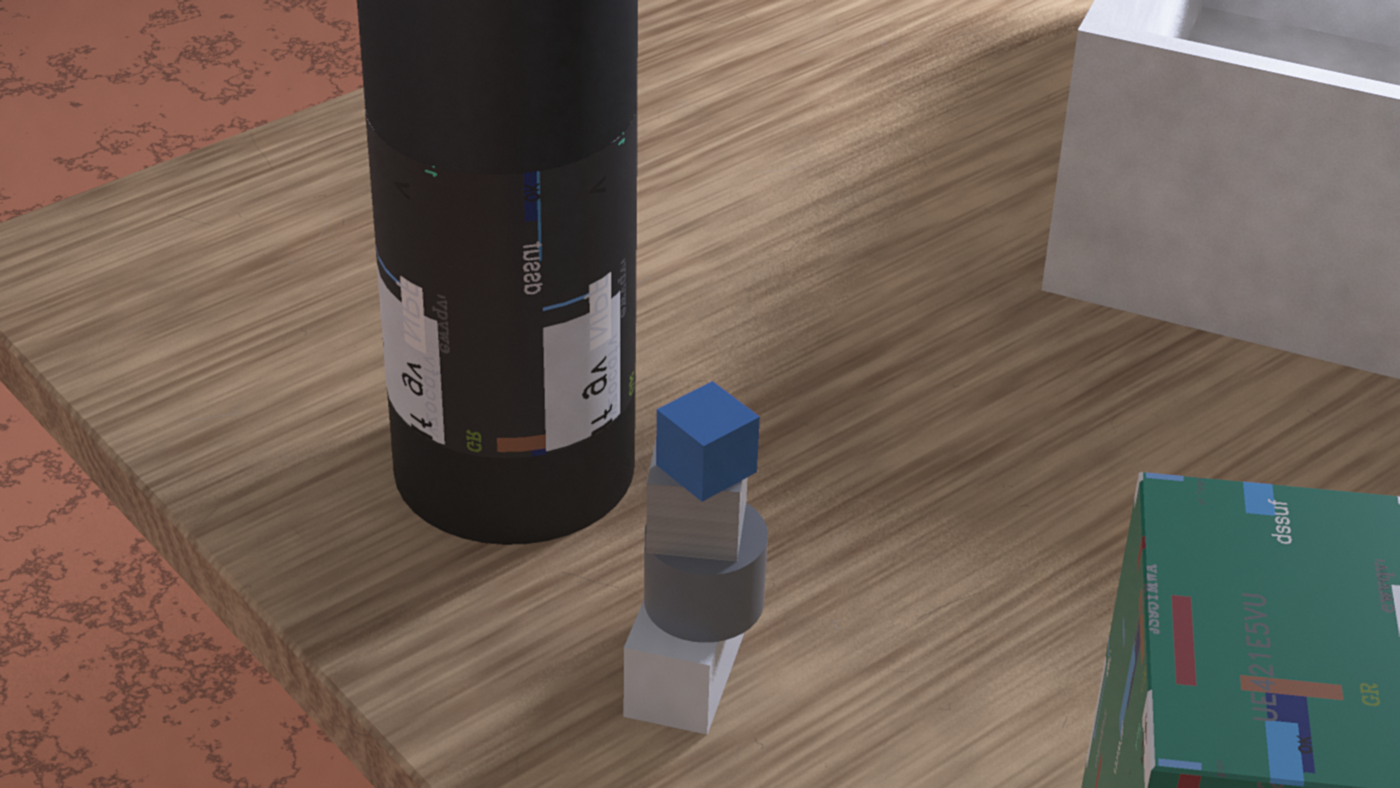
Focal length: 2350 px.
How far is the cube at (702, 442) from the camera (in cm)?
74.1
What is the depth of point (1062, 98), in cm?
106.6
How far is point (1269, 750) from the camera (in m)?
0.516
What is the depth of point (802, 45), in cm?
109.8
